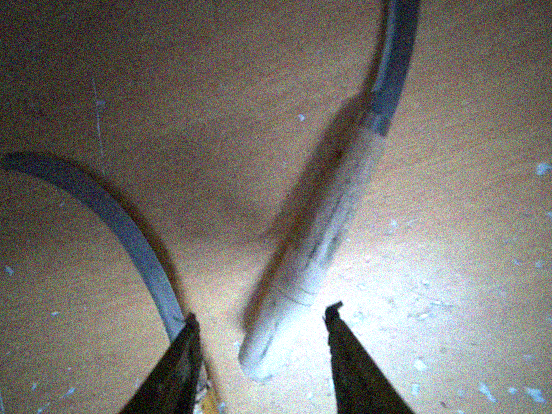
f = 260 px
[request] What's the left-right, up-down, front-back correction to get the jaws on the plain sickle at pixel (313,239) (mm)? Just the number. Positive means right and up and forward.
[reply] 26, 8, 41
